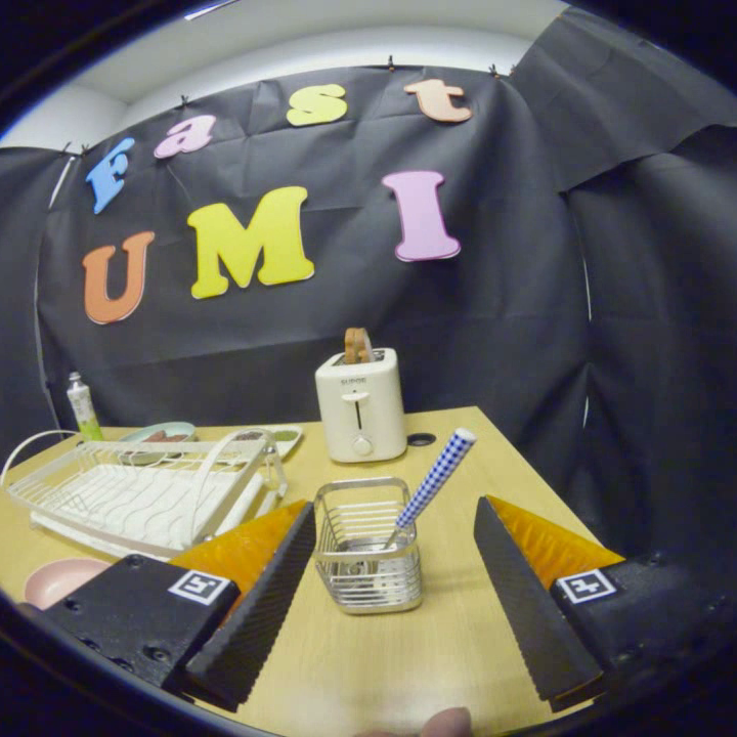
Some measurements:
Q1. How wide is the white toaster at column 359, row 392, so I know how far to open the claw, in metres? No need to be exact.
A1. about 0.12m

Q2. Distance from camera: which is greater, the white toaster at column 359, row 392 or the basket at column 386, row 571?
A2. the white toaster

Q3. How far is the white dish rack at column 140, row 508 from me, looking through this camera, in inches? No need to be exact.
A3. about 12in

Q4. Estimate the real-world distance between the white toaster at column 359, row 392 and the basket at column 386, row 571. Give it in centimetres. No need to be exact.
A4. about 29cm

